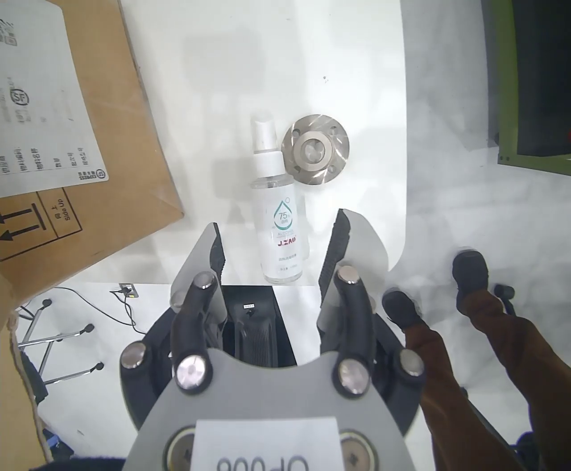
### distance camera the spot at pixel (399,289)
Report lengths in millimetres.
Roughly 843 millimetres

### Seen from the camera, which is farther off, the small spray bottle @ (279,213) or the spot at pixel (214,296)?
The small spray bottle @ (279,213)

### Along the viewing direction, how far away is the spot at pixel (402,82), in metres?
Roughly 0.148 metres

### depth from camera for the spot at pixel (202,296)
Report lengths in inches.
Roughly 3.2 inches

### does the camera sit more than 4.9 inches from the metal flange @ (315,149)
Yes

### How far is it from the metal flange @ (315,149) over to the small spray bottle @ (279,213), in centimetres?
Roughly 6.3 centimetres

